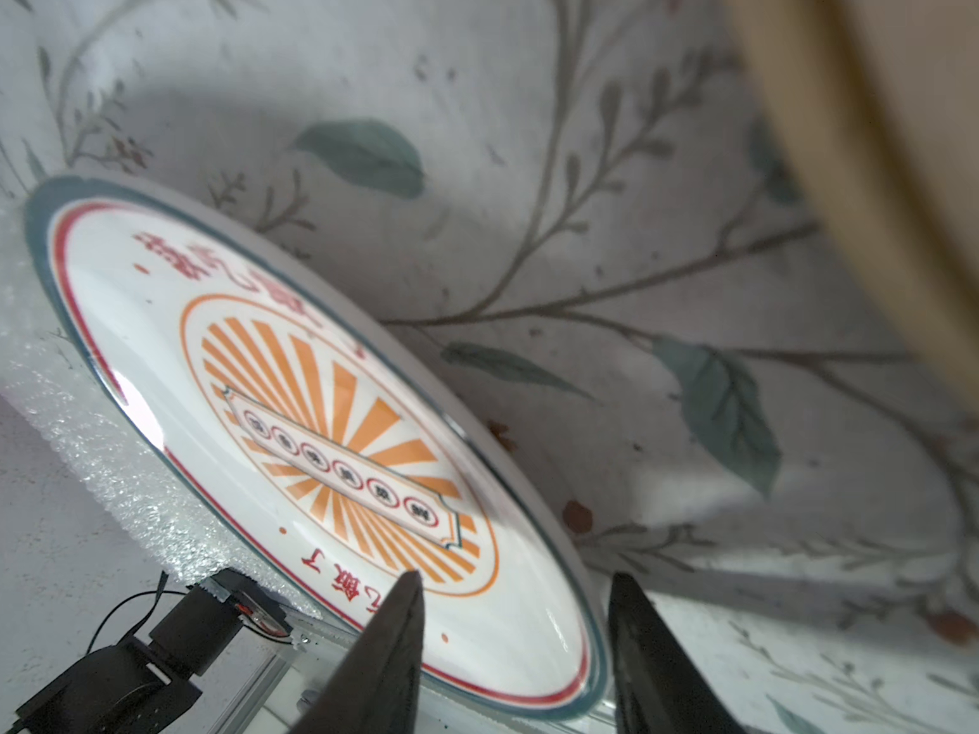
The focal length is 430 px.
Given the gripper's current pointing direction, how far ahead of the fingertips is the white sunburst-patterned ceramic plate at pixel (321, 432)? In inches, please. 1.4
Operator check: the white sunburst-patterned ceramic plate at pixel (321, 432) left or right of TCP? left
Would the gripper have to move left or right to meet the cream round ceramic plate at pixel (964, 183)? right
